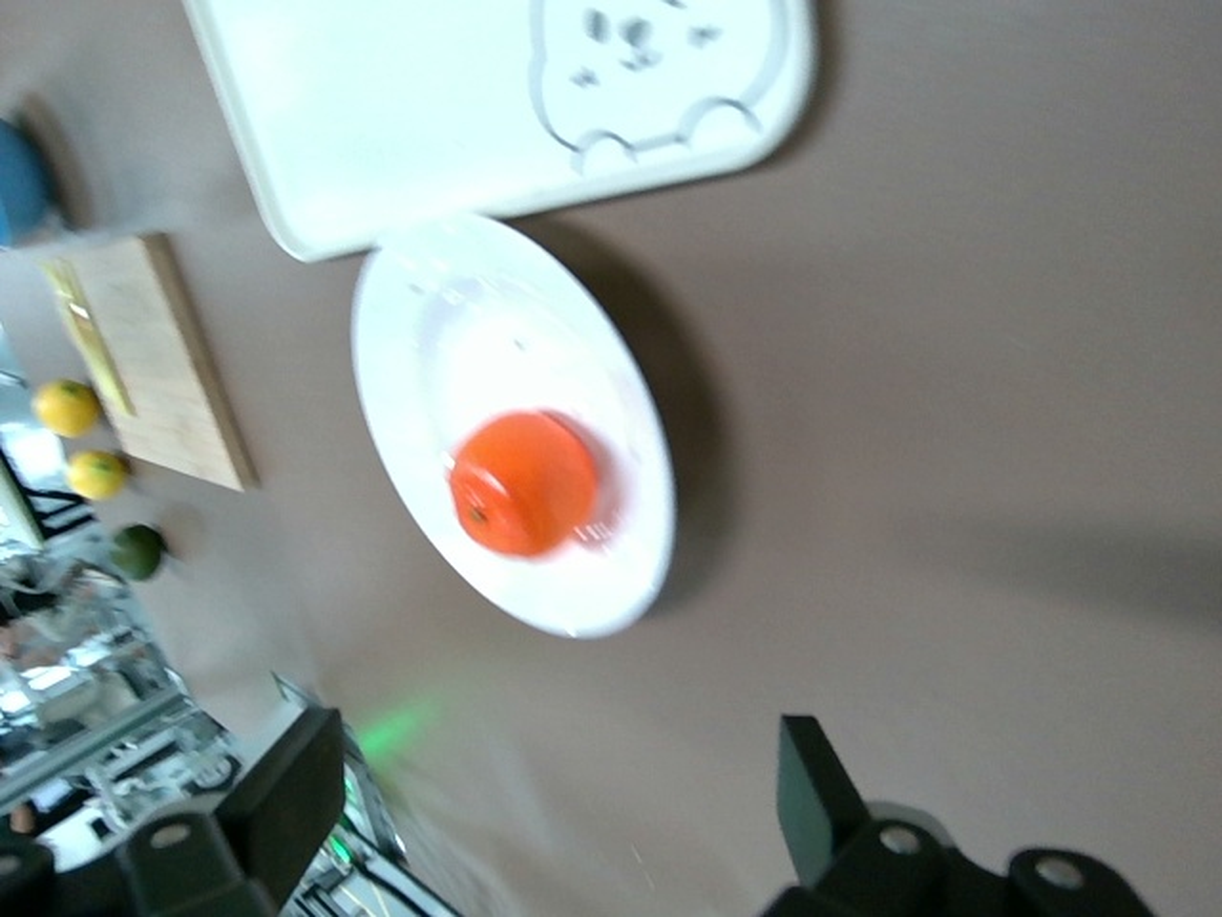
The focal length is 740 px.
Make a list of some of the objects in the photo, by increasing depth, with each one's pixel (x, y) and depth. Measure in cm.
- orange tomato: [522, 482]; 33.7 cm
- white plate: [461, 321]; 38.1 cm
- white tray: [352, 123]; 39.4 cm
- wooden cutting board: [125, 306]; 69.8 cm
- yellow knife: [75, 306]; 79.1 cm
- yellow lemon: [67, 407]; 91.1 cm
- yellow lemon: [94, 474]; 95.3 cm
- green avocado: [138, 551]; 99.4 cm

